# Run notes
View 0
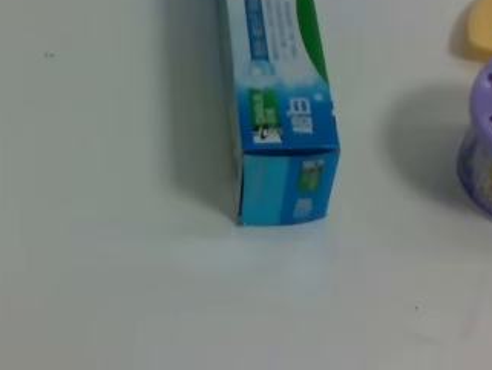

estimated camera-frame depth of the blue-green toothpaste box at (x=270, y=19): 44 cm
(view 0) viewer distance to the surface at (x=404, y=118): 48 cm
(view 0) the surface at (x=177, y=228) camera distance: 43 cm
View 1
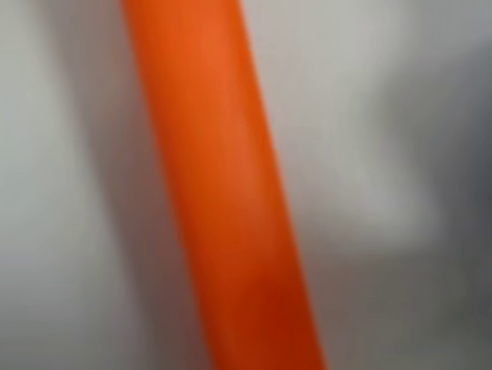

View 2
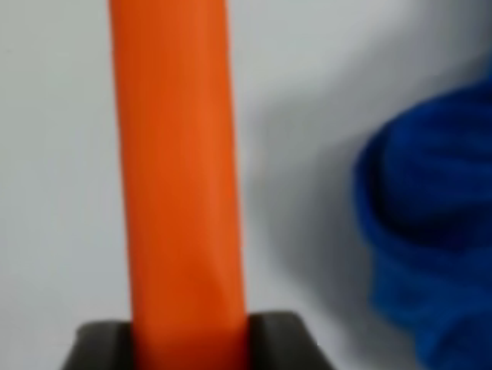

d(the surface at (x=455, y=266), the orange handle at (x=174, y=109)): 10 cm
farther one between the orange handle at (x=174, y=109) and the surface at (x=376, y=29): The surface at (x=376, y=29)
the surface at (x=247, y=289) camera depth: 21 cm
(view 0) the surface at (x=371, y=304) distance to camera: 42 cm
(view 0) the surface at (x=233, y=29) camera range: 43 cm
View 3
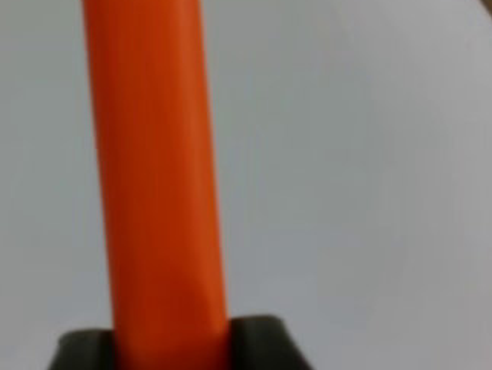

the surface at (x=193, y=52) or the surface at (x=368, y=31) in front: The surface at (x=193, y=52)
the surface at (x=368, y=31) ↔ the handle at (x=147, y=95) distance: 37 cm
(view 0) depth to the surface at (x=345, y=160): 46 cm
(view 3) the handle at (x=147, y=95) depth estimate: 10 cm
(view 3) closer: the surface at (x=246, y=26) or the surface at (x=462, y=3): The surface at (x=246, y=26)
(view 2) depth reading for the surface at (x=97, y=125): 21 cm
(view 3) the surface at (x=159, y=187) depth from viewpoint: 10 cm
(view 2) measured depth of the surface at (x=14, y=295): 20 cm
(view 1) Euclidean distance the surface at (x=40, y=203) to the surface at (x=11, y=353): 2 cm
